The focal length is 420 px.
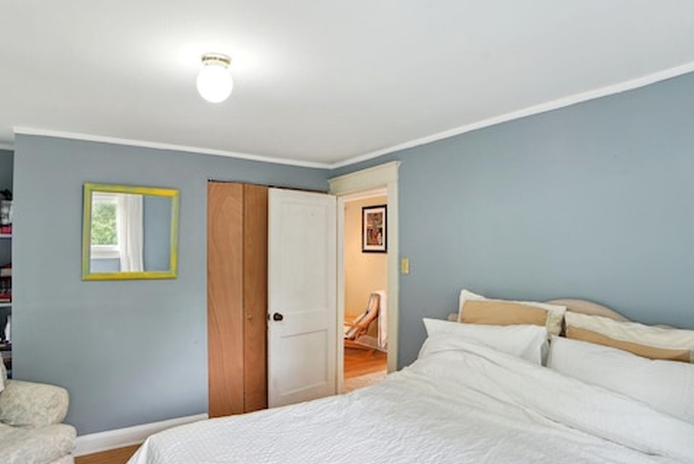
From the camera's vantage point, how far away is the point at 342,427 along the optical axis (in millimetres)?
1817

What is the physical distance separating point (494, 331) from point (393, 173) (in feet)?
5.19

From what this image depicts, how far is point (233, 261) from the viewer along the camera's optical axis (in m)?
3.61

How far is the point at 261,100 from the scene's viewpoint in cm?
235

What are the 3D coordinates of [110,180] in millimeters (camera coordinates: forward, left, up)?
(3026, 1789, 387)

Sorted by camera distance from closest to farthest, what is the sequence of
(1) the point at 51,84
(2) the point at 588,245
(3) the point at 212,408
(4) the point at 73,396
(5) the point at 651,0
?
(5) the point at 651,0, (1) the point at 51,84, (2) the point at 588,245, (4) the point at 73,396, (3) the point at 212,408

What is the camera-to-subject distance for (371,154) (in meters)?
3.69

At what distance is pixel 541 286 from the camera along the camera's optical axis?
258 cm

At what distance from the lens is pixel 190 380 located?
3309 millimetres

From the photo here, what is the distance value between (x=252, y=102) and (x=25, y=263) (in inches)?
76.8

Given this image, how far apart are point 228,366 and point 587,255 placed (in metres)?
2.77

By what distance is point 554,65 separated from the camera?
2054mm

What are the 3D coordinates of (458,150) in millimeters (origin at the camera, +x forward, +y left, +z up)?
(3044, -750, 559)

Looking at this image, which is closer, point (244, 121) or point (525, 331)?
point (525, 331)

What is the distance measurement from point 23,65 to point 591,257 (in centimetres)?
293

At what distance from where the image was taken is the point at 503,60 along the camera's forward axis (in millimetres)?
1961

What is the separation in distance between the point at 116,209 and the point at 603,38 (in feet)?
10.00

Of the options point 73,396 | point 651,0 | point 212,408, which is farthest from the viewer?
point 212,408

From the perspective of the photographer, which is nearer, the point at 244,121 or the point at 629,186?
the point at 629,186

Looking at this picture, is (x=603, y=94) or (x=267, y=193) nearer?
(x=603, y=94)

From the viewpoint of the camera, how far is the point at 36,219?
273 cm

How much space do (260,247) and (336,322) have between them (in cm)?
103

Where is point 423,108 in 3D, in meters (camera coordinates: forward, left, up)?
(2.56, -0.43, 0.72)
